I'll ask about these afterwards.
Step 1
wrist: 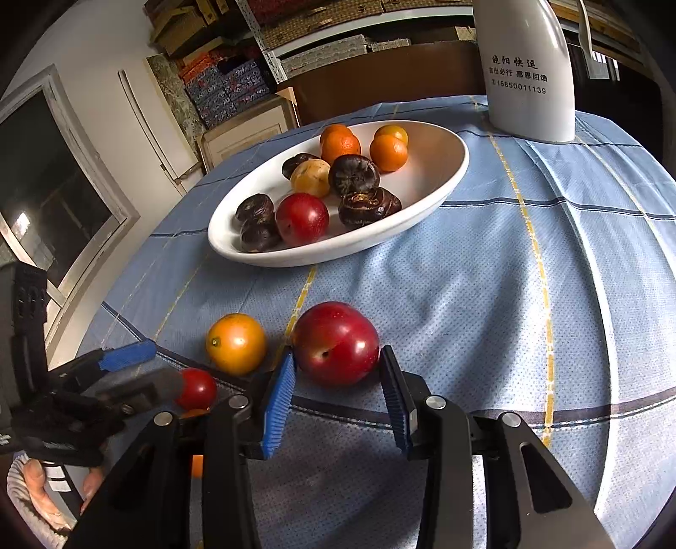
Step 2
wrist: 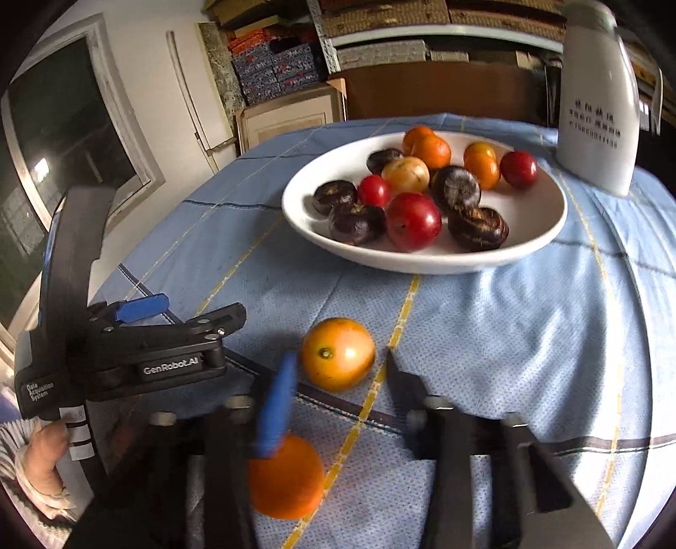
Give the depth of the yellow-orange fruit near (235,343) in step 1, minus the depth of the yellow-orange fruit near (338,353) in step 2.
2.0 centimetres.
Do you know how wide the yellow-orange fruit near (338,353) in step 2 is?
Approximately 3.4 centimetres.
